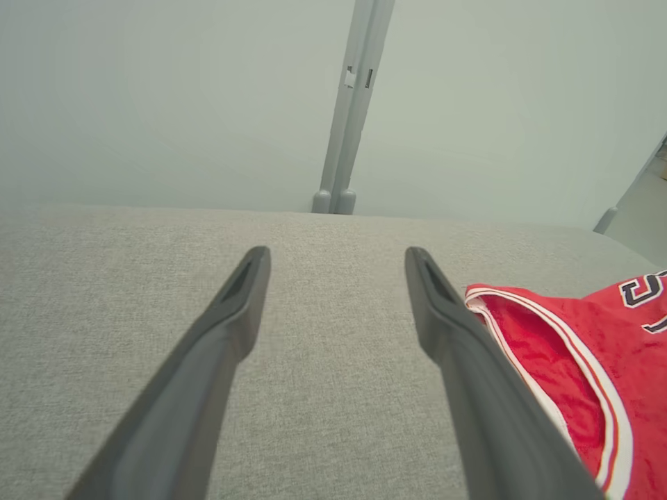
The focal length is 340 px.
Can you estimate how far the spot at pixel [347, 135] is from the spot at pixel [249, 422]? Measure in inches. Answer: 23.5 inches
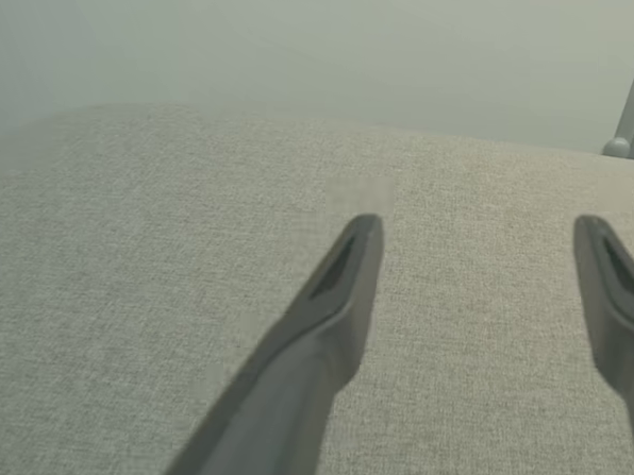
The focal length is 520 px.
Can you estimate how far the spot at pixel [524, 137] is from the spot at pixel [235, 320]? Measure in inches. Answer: 22.8 inches
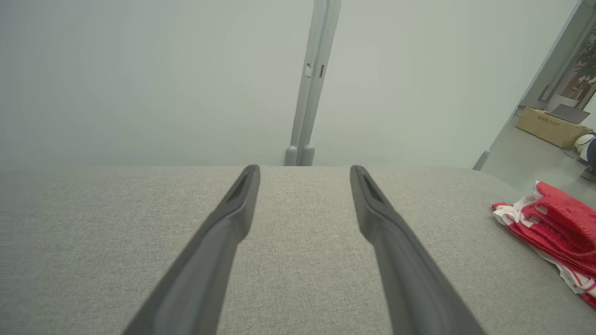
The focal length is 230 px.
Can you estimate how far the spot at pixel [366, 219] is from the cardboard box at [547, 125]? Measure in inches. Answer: 149.8 inches
